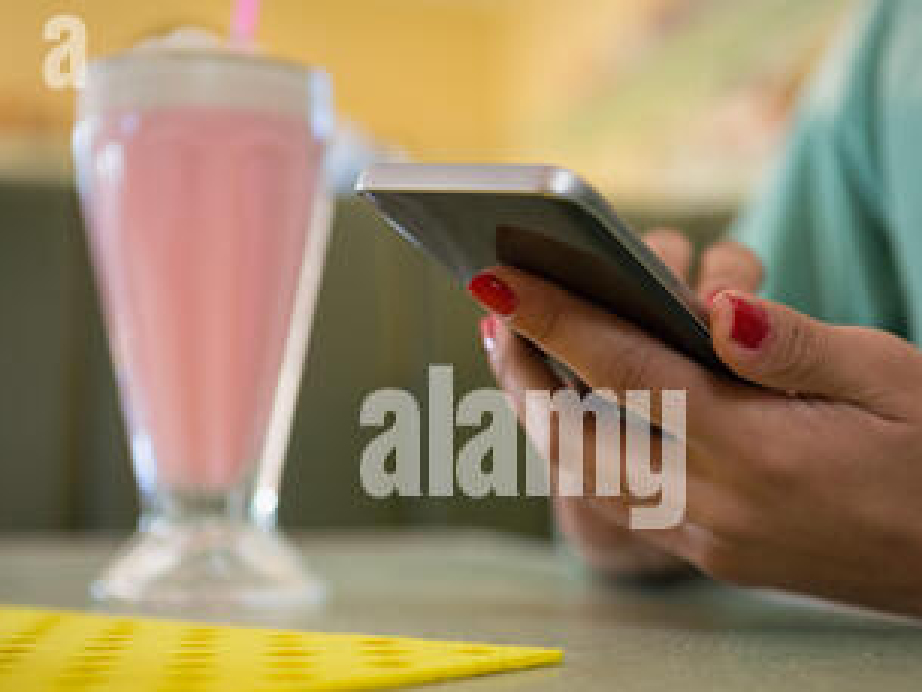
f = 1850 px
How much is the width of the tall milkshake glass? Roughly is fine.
approx. 7 cm
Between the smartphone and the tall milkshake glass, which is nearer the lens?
the smartphone
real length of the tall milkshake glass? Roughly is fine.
approx. 19 cm
